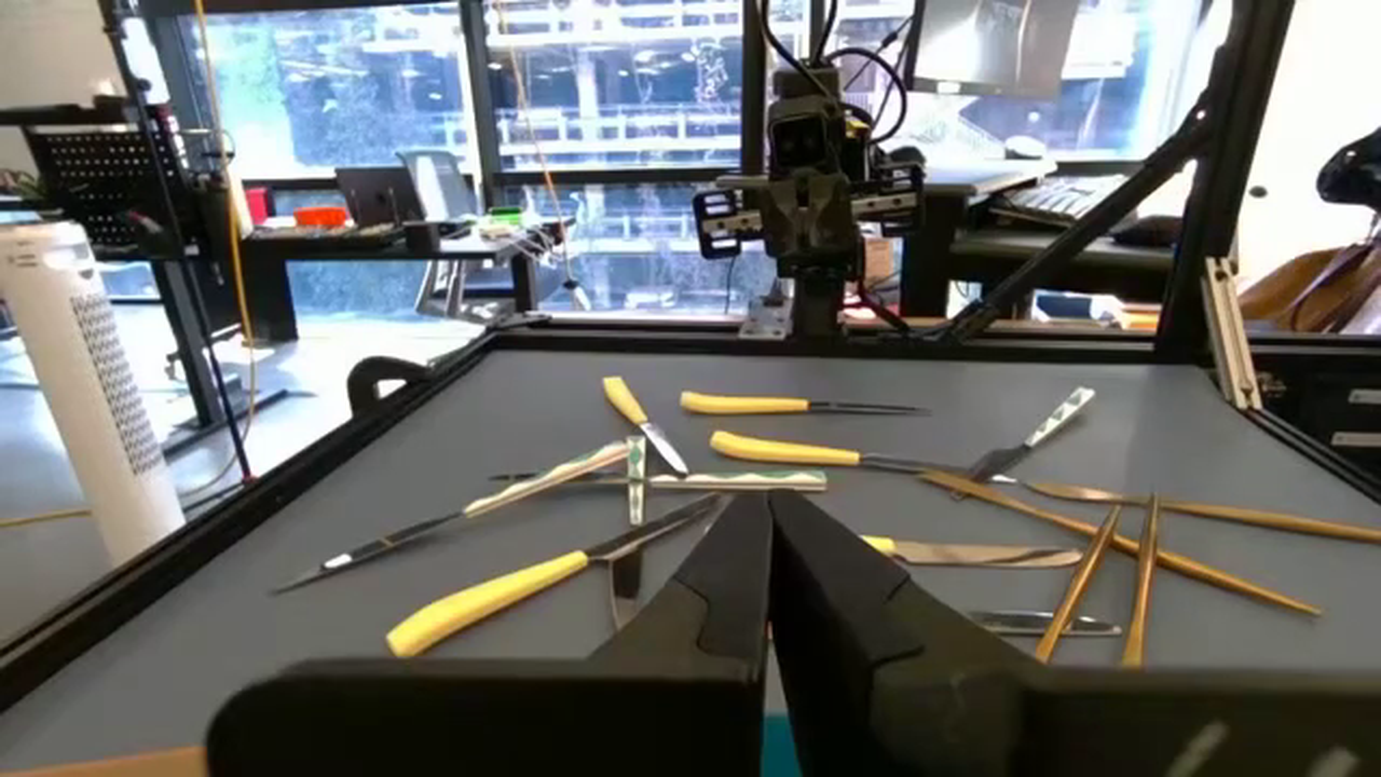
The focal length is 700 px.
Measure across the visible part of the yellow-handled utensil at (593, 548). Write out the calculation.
Physical size ≈ 20.6 cm
Edges: (389, 645), (709, 494)
Apparent size = √((709 − 389)² + (645 − 494)²) = 354 px
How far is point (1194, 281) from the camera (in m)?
0.666
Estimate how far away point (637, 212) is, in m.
3.530
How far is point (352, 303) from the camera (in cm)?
361.4
